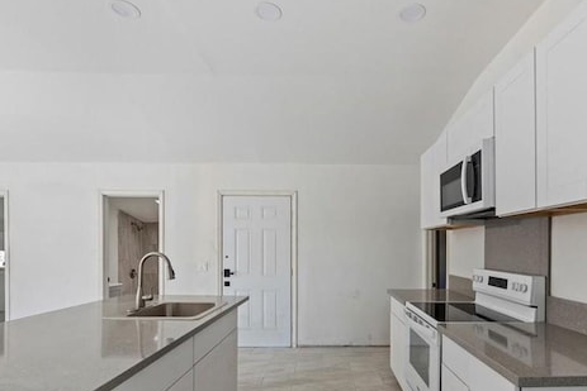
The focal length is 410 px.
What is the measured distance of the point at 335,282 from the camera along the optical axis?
504 cm

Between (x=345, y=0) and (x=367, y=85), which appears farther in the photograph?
(x=367, y=85)

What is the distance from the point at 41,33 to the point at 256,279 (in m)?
3.21

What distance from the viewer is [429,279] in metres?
4.81

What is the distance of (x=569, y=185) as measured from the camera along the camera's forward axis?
139cm

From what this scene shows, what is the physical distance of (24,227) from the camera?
17.5 ft

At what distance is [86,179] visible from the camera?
532 cm

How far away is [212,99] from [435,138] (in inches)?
96.2

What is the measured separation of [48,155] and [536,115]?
17.5 feet

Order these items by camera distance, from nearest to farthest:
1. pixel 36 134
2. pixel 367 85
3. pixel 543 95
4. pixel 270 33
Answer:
pixel 543 95, pixel 270 33, pixel 367 85, pixel 36 134

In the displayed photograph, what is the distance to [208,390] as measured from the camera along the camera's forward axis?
2.32 m

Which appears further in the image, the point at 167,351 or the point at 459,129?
the point at 459,129

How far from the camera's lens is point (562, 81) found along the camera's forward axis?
145 cm

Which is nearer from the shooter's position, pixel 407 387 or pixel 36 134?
pixel 407 387

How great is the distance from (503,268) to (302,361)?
260cm

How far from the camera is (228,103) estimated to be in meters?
4.15

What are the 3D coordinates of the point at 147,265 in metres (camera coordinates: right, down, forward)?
(-2.51, 1.23, 7.29)

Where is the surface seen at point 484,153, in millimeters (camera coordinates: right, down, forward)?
(1026, -223, 2090)

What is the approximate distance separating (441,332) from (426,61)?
2.27 metres

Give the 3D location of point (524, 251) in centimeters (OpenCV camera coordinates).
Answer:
(142, 34, 234)

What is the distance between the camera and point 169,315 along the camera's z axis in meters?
2.89

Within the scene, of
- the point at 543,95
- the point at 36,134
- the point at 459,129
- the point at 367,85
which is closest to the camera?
the point at 543,95

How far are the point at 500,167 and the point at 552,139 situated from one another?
1.56 ft
